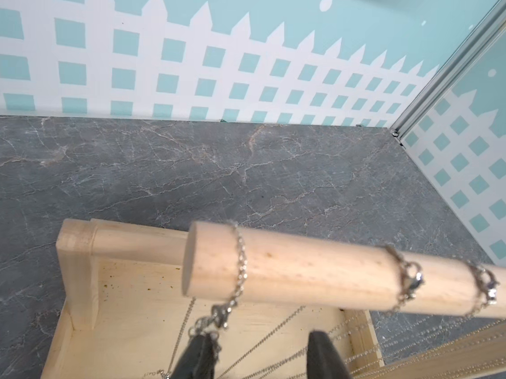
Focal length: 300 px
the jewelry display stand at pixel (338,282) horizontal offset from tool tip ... right: 22 millimetres
